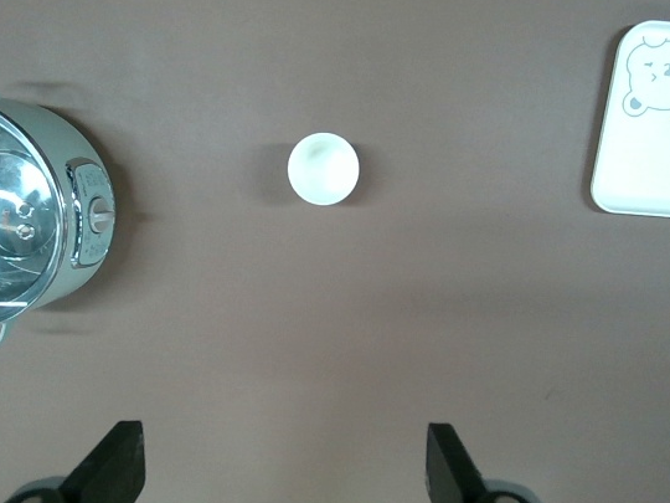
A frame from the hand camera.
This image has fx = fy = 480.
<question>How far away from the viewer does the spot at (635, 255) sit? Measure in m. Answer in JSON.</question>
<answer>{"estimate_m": 0.631}</answer>
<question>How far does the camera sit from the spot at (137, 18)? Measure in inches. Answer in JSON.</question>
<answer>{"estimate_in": 22.4}</answer>
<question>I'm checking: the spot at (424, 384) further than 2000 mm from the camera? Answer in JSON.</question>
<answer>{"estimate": false}</answer>
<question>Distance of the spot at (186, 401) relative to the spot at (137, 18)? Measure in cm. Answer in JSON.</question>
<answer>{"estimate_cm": 49.8}</answer>
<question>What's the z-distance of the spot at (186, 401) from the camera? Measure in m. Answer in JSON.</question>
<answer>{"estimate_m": 0.658}</answer>
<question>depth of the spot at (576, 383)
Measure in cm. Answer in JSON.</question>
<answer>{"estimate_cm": 66.1}</answer>
